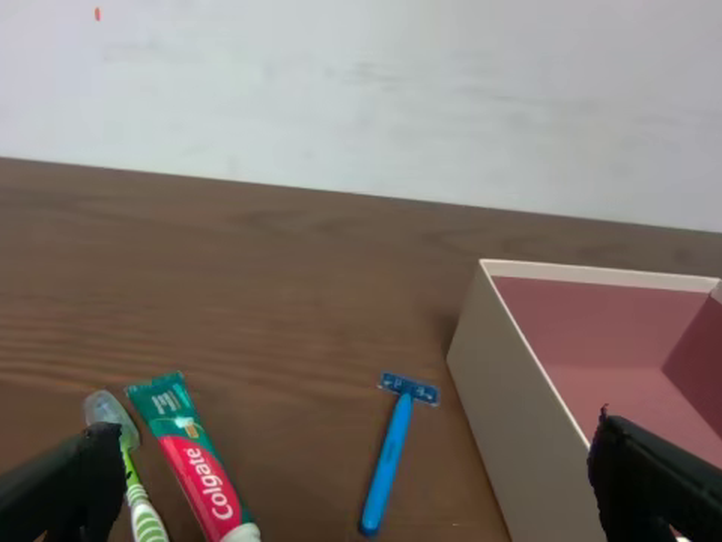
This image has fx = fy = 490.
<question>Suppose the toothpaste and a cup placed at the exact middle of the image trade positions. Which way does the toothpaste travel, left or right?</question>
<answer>right</answer>
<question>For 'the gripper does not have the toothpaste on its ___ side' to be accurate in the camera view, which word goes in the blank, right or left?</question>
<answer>right</answer>
